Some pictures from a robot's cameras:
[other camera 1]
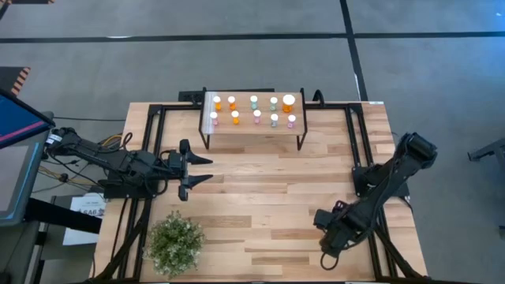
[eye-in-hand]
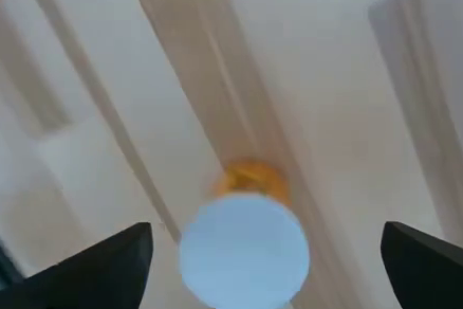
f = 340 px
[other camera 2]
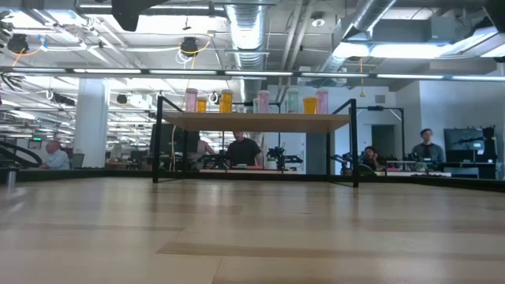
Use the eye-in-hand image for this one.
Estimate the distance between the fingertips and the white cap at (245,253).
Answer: 1.6 cm
